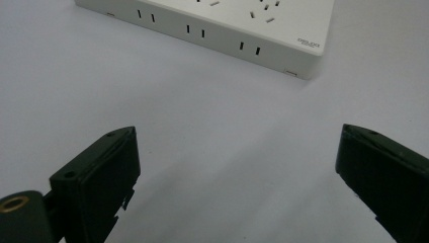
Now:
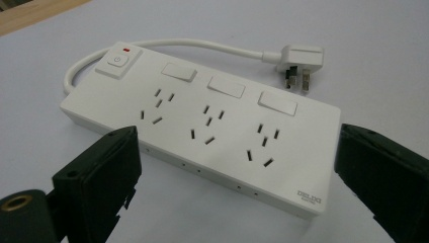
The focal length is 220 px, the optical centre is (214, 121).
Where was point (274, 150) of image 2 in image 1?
[276, 12]
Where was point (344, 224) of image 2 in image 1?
[339, 83]
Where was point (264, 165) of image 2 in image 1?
[266, 22]
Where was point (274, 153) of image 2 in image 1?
[276, 14]
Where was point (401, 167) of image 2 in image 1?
on the gripper
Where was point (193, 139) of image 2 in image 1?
[199, 2]
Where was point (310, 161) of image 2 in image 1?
[308, 21]
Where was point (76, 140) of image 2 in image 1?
[79, 17]
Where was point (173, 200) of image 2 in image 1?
[177, 62]
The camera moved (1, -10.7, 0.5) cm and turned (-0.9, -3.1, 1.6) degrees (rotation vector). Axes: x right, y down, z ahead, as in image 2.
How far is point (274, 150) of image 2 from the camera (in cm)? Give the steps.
Same point in image 1: (276, 12)
Lens distortion: small
Without the rotation = (276, 12) rotated by (0.9, 3.1, -1.6) degrees = (286, 4)
Disparity in y = 4 − 150 = -146 px
Pixels from centre = 4 − 121 = -117 px
Depth = (focal length × move down − pixels from centre × move ahead) / disparity = (220 × (-10.7) − (-117) × 0.5) / (-146) = (-2354 − (-58.5)) / (-146) = -2295.5 / (-146) = 15.7 cm
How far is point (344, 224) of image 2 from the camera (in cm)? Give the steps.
Same point in image 1: (339, 83)
Lens distortion: small
Without the rotation = (339, 83) rotated by (0.9, 3.1, -1.6) degrees = (354, 74)
Disparity in y = 74 − 224 = -150 px
Pixels from centre = 74 − 121 = -47 px
Depth = (focal length × move down − pixels from centre × move ahead) / disparity = (220 × (-10.7) − (-47) × 0.5) / (-150) = (-2354 − (-23.5)) / (-150) = -2330.5 / (-150) = 15.5 cm
